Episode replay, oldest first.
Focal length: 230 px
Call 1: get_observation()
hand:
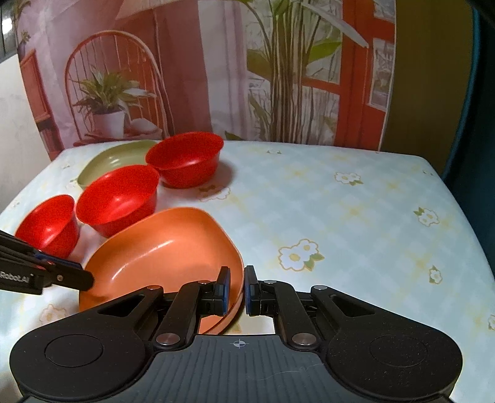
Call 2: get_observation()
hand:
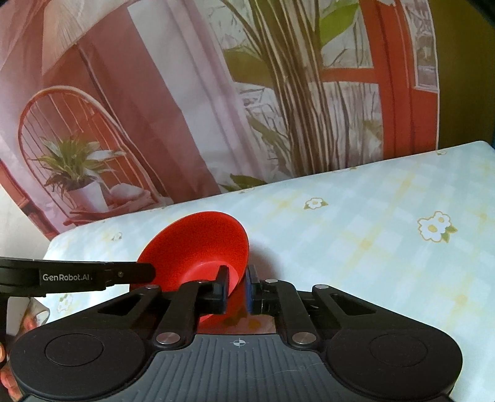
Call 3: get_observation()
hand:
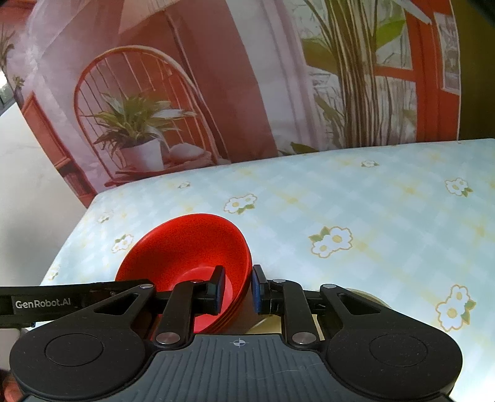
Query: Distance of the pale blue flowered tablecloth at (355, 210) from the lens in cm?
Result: ~24.1 centimeters.
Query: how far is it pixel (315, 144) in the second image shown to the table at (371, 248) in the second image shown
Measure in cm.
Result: ~18.9 centimeters.
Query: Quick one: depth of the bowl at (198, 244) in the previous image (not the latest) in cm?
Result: ~20.8 centimeters.
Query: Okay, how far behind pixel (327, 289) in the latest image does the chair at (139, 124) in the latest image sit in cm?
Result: ~39.4 centimeters.
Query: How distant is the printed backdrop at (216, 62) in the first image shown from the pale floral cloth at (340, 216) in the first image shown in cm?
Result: ~39.7 centimeters.
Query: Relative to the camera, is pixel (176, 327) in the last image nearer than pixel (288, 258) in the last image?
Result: Yes.
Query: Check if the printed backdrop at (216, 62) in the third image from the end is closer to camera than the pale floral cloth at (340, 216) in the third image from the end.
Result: No.
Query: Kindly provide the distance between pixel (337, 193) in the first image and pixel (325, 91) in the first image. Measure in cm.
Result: ~23.4 centimeters.
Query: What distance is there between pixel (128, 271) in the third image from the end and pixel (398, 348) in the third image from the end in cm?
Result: ~21.4 centimeters.
